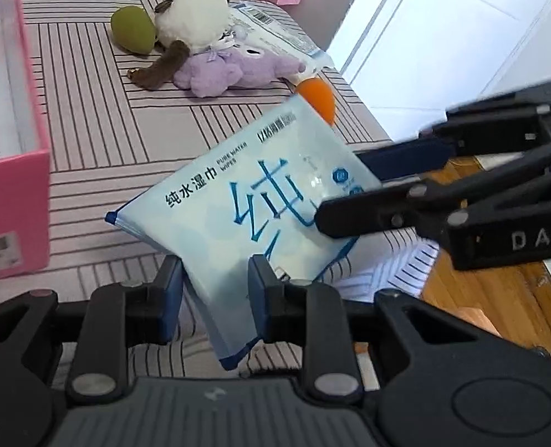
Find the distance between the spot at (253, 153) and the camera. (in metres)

0.199 m

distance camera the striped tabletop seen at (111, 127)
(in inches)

12.0 in

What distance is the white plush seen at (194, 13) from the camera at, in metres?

0.347 m

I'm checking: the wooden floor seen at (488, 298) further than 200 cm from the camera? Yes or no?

No

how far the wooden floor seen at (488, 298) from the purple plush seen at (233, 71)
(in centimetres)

141.4 cm

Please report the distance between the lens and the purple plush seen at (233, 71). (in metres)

0.354 m

